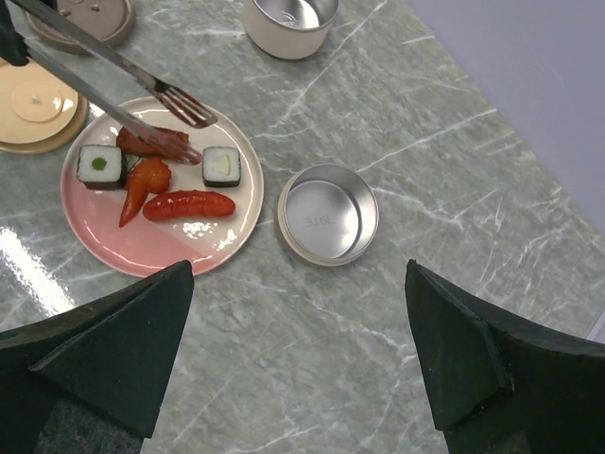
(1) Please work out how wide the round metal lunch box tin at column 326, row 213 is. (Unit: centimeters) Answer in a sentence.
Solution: The span of the round metal lunch box tin at column 326, row 213 from edge to edge is 11.7 centimeters.
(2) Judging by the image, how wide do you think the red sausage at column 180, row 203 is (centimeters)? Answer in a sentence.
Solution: The width of the red sausage at column 180, row 203 is 2.7 centimeters.
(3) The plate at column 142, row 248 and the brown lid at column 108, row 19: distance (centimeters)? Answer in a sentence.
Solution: The real-world distance between the plate at column 142, row 248 and the brown lid at column 108, row 19 is approximately 27.7 centimeters.
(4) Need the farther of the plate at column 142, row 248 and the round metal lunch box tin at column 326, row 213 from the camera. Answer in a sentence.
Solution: Out of the plate at column 142, row 248 and the round metal lunch box tin at column 326, row 213, the one further from the camera is the round metal lunch box tin.
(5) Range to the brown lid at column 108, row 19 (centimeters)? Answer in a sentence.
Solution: In this image, the depth of the brown lid at column 108, row 19 is roughly 43.3 centimeters.
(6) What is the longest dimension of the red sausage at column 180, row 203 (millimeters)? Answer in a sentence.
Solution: In real life, the red sausage at column 180, row 203 is about 92 millimeters long.
